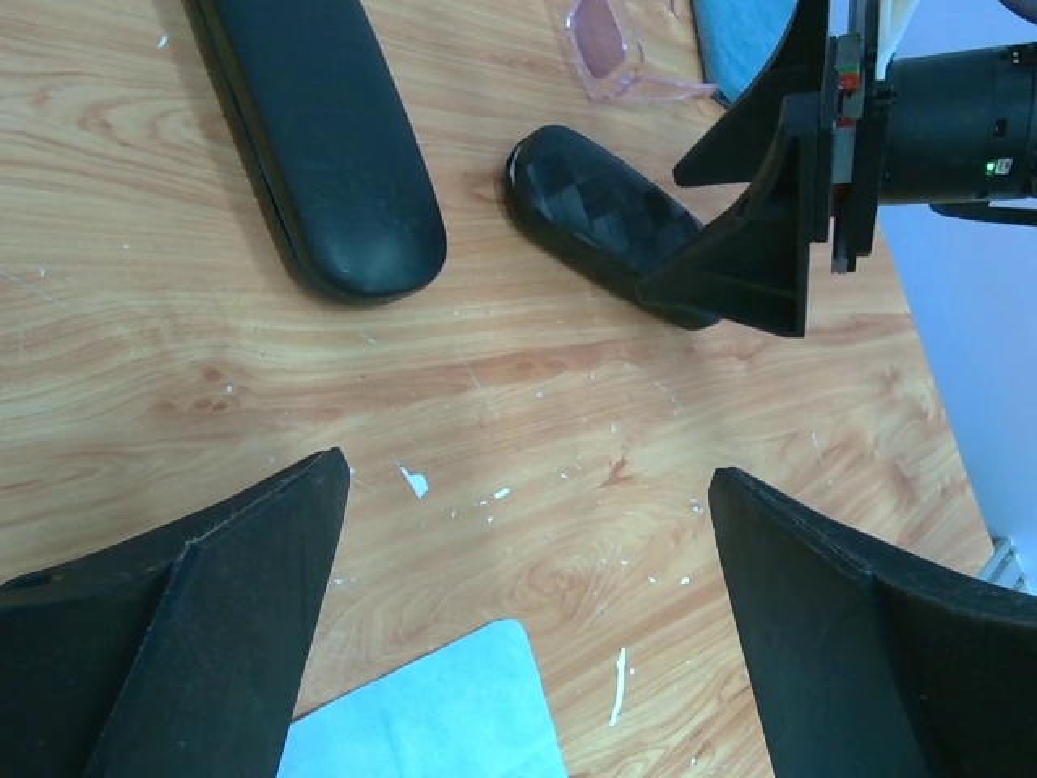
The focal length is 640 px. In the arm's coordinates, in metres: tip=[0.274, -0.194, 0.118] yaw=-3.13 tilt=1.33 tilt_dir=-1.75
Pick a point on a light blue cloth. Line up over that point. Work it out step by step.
Light blue cloth: pixel (459, 713)
Where the gripper would land: (345, 534)
Gap right in the image ≈ 0.054 m
Gap up in the image ≈ -0.061 m
Image right, in the arm's axes = (cos(yaw), sin(yaw)) = (cos(-3.13), sin(-3.13)) = (-1.000, -0.012)
Image up, in the arm's axes = (-sin(yaw), cos(yaw)) = (0.012, -1.000)
Move = gap right · image right + gap up · image up = 0.054 · (-1.000, -0.012) + (-0.061) · (0.012, -1.000) = (-0.055, 0.060) m
Target = tip + move = (0.274, -0.194) + (-0.055, 0.060) = (0.219, -0.134) m
Distance to move = √((-0.055)² + 0.060²) = 0.081 m
Lined up before moving (within 0.02 m)? 0.081 ≥ 0.02, so no
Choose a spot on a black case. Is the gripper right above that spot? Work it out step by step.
Black case: pixel (300, 73)
Where the gripper would land: (345, 534)
Gap right in the image ≈ -0.055 m
Gap up in the image ≈ 0.155 m
Image right, in the arm's axes = (cos(yaw), sin(yaw)) = (cos(-3.13), sin(-3.13)) = (-1.000, -0.012)
Image up, in the arm's axes = (-sin(yaw), cos(yaw)) = (0.012, -1.000)
Move = gap right · image right + gap up · image up = -0.055 · (-1.000, -0.012) + 0.155 · (0.012, -1.000) = (0.057, -0.154) m
Target = tip + move = (0.274, -0.194) + (0.057, -0.154) = (0.331, -0.348) m
Distance to move = √(0.057² + (-0.154)²) = 0.164 m
Lined up (within 0.02 m)? 0.164 ≥ 0.02, so no
